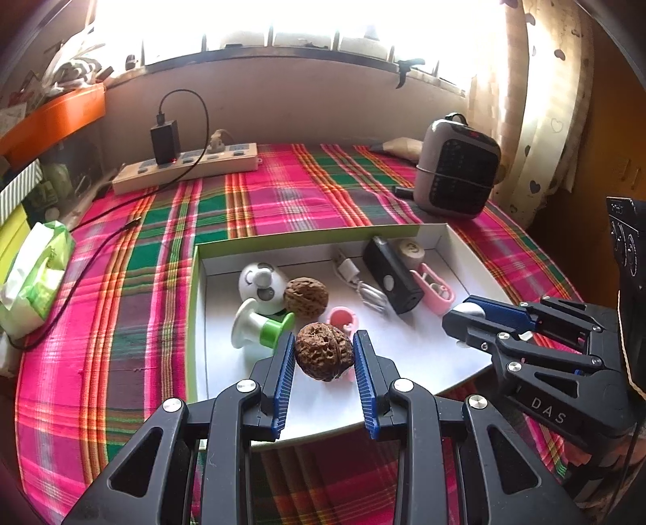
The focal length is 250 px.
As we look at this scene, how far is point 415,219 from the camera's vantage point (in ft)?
0.987

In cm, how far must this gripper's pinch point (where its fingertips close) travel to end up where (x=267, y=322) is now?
3.5

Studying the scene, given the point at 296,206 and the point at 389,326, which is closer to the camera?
the point at 389,326

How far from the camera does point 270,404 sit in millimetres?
71

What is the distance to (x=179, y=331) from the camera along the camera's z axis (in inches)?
6.26

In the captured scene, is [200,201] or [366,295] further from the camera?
[200,201]

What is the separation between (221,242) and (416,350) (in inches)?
6.61

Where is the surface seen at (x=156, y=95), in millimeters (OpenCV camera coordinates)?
(-338, -363, 325)

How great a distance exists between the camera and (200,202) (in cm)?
27.9

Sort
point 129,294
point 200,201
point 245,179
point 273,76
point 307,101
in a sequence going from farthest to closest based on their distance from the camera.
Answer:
point 307,101 → point 273,76 → point 245,179 → point 200,201 → point 129,294

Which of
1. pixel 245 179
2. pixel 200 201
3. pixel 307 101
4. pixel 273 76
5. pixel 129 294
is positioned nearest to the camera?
pixel 129 294

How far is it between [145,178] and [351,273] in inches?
13.63

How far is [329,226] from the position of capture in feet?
0.861

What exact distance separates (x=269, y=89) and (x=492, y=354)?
1.805ft

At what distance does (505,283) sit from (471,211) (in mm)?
117

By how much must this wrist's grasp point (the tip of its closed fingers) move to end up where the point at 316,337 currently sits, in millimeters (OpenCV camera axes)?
(-2, -5, -21)

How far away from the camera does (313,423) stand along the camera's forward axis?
12.7cm

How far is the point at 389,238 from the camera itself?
0.734ft

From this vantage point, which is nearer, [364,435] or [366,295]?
[364,435]

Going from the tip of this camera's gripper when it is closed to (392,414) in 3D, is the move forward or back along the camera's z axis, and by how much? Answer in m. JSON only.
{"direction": "back", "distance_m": 0.063}

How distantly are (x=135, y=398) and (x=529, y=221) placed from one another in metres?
1.101

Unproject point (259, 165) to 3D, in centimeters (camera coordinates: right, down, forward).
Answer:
(-10.1, -17.5, 37.1)

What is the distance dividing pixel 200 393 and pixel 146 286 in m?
0.124

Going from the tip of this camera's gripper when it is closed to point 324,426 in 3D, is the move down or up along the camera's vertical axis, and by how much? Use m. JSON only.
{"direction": "down", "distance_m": 0.056}

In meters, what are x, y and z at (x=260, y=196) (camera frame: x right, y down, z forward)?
(-0.077, -0.095, 0.294)

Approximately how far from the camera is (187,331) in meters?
0.123

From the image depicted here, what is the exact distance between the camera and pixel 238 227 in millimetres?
247
